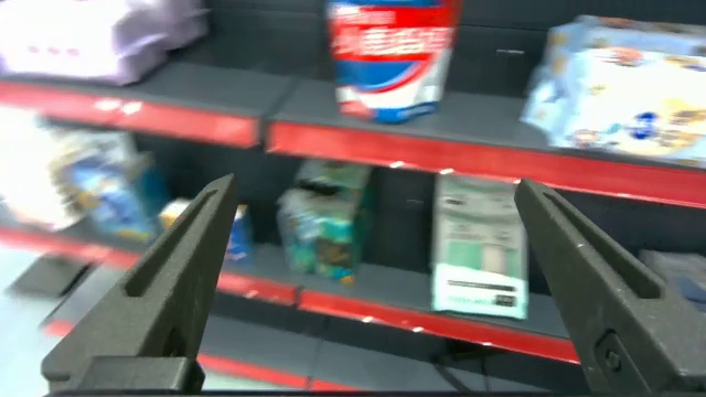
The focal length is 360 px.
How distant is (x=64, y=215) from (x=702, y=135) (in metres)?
1.09

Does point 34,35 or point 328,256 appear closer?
point 34,35

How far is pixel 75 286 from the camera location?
1141 mm

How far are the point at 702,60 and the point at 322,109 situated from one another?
0.43 metres

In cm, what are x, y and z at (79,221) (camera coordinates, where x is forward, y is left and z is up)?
(83.0, 62.7, -3.6)

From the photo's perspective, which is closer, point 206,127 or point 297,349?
point 206,127

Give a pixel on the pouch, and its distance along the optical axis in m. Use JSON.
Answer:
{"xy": [393, 55], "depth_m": 0.438}

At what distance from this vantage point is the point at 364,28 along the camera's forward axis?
425mm

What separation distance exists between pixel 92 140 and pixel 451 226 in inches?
29.61

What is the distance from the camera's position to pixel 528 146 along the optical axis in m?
0.44

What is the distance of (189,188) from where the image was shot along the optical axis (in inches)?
37.67

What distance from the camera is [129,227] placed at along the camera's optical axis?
774mm

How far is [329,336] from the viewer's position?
3.268 ft

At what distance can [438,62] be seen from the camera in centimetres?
45.3

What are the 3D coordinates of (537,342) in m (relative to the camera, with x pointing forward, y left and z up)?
(0.675, -0.353, -0.259)

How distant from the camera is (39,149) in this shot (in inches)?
28.66

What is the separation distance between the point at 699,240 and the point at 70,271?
172.7 centimetres

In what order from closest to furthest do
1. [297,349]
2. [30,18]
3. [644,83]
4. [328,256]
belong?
[644,83] < [30,18] < [328,256] < [297,349]
